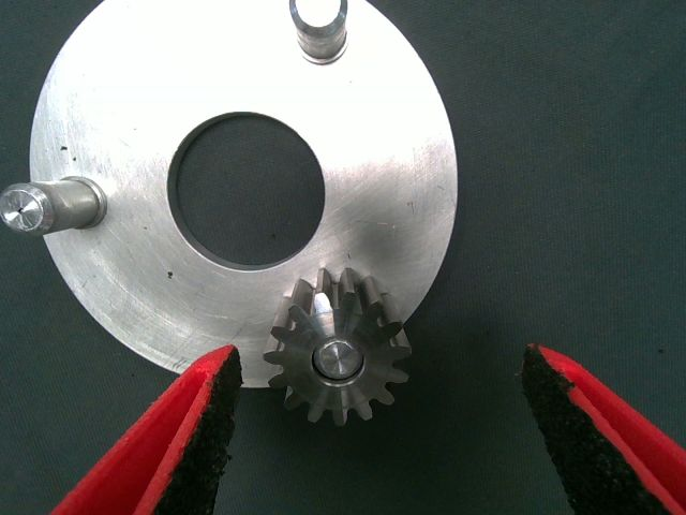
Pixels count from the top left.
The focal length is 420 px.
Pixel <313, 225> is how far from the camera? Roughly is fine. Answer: 14 centimeters or so.
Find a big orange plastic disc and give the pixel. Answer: I can't answer that: there isn't a big orange plastic disc in the photo.
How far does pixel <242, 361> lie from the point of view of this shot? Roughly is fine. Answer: That's 14 centimeters.
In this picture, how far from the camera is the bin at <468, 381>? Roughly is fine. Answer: I can't spot any bin.
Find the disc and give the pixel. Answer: <130, 119>
